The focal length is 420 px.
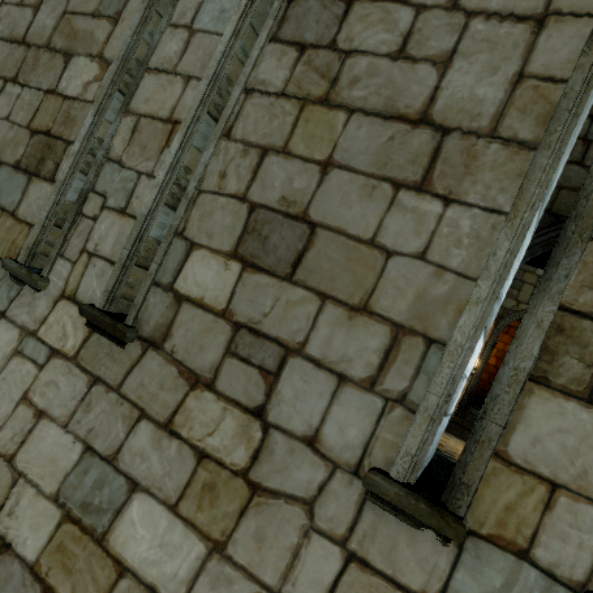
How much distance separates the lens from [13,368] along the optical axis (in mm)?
3032

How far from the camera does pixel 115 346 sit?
9.25ft

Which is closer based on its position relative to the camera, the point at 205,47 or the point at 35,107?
the point at 205,47

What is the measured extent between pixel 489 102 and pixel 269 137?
1.29 meters

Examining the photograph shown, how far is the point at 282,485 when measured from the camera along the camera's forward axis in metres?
2.09

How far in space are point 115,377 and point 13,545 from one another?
3.63ft

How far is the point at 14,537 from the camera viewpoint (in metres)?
2.50

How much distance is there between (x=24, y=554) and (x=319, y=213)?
8.59ft

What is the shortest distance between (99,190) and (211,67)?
1.21 meters

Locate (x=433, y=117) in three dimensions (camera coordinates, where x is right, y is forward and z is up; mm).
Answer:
(750, 2295, 961)

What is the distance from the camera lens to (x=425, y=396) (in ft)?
6.36

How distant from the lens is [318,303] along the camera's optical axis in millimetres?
2308

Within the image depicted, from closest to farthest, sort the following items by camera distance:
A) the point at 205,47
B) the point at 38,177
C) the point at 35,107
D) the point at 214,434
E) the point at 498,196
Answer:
the point at 498,196, the point at 214,434, the point at 205,47, the point at 38,177, the point at 35,107

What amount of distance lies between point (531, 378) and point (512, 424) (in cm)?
22

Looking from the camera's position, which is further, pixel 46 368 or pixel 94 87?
pixel 94 87

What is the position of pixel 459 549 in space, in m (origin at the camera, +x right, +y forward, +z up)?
(0.73, 1.73, -1.13)

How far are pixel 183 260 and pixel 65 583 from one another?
76.8 inches

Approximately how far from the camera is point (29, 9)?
4.24 metres

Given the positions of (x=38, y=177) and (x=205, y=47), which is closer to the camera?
(x=205, y=47)

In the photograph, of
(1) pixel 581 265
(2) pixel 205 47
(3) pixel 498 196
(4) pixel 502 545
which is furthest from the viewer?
(2) pixel 205 47

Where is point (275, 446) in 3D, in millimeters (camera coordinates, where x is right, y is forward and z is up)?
(-107, 2182, -804)

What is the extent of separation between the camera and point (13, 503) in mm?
2591

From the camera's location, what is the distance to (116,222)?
311 centimetres
